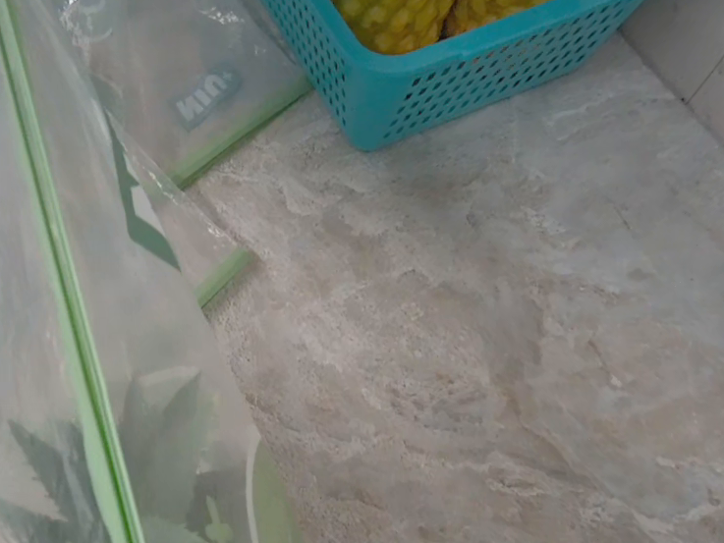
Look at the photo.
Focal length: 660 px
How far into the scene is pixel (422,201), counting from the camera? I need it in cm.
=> Approximately 54 cm
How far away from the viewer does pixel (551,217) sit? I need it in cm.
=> Approximately 55 cm
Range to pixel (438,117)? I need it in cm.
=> Approximately 56 cm
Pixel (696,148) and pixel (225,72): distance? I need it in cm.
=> Approximately 36 cm
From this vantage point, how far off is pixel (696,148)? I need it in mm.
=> Approximately 606 mm
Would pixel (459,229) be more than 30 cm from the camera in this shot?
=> Yes
